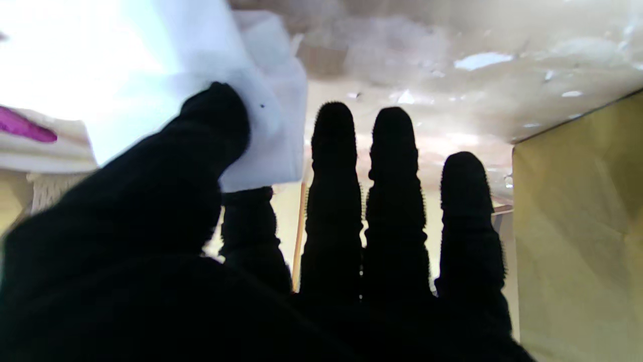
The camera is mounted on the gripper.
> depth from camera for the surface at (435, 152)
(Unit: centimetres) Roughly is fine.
21cm
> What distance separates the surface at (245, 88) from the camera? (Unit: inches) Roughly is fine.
4in
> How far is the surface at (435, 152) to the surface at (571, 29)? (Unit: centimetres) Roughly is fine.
13cm
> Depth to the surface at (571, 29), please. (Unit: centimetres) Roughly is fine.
8cm
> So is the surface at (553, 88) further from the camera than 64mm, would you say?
yes
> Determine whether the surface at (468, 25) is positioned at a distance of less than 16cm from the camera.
yes
